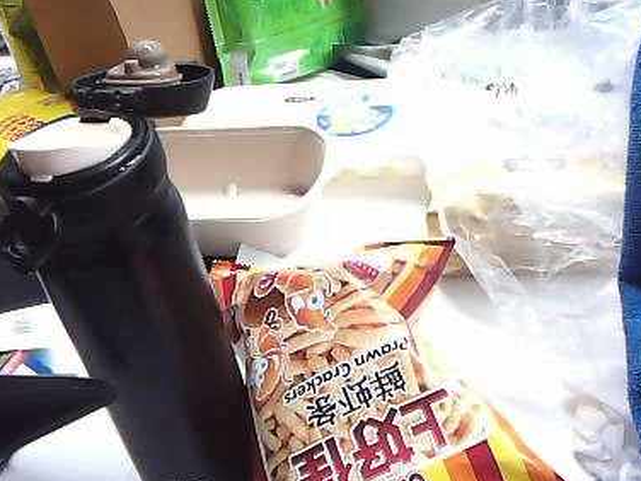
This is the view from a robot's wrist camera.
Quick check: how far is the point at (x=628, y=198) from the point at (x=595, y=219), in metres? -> Looks like 0.068 metres.
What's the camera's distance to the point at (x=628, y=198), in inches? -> The camera is 13.7 inches from the point at (x=628, y=198).
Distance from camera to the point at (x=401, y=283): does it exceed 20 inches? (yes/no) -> No
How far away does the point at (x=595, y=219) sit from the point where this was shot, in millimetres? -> Approximately 415 millimetres.
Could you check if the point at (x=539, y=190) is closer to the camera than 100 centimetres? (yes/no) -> Yes
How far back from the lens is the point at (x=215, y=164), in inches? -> I'd say 23.5 inches.
